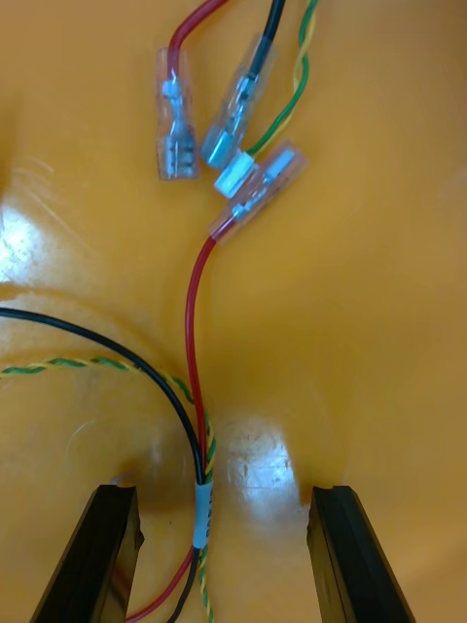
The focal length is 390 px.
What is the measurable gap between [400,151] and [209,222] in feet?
0.132

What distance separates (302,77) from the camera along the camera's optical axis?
7.1 centimetres

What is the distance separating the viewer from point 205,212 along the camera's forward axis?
0.260 ft

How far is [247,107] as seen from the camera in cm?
6.9

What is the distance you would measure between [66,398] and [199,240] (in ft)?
0.170

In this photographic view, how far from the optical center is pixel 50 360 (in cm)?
9.1

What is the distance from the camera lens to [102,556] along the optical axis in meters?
0.078

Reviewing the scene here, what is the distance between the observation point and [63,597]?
70 millimetres

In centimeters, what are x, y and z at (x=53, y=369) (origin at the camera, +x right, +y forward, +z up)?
(-4.1, 9.2, -1.4)

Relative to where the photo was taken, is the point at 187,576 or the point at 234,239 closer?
the point at 234,239

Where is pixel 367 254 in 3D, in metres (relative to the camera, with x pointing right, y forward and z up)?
(0.031, 0.082, 0.012)

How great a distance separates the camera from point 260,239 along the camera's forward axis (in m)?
0.081

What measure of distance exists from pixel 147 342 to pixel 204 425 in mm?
26

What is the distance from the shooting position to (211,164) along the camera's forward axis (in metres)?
0.072

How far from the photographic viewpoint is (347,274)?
8.4cm

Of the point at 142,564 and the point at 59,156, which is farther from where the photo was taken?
the point at 142,564

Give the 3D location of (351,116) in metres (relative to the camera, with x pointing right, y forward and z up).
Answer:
(0.024, 0.073, 0.037)

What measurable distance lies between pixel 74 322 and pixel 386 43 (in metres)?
0.084

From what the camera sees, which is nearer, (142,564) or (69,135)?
(69,135)

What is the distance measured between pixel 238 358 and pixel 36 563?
0.305 feet
